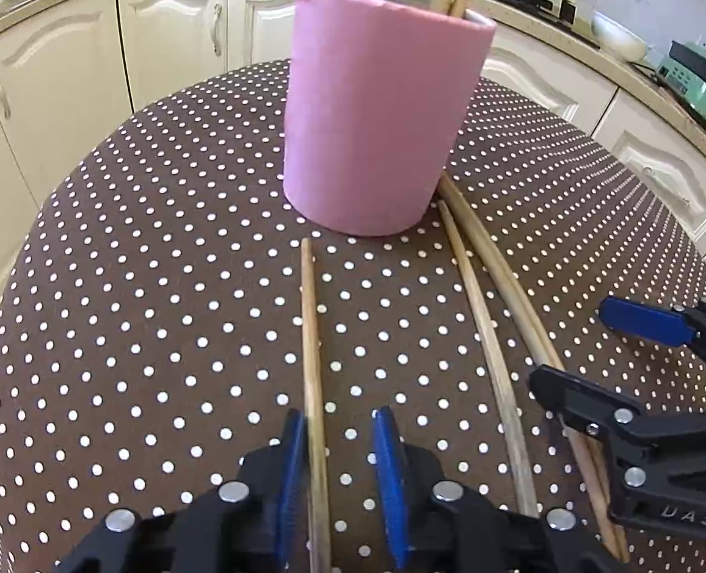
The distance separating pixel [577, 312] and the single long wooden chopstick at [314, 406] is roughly 14.8 centimeters.
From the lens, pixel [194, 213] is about 17.0 centimeters away.
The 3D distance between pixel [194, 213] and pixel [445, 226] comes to 12.7 centimeters.
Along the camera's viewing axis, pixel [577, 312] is 17.7 centimeters out.
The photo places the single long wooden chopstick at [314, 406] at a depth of 12.4 centimeters.
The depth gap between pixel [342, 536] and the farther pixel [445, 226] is 9.1 centimeters.
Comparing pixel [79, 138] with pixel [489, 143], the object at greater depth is pixel [79, 138].
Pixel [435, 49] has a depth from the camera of 10.4 centimeters.
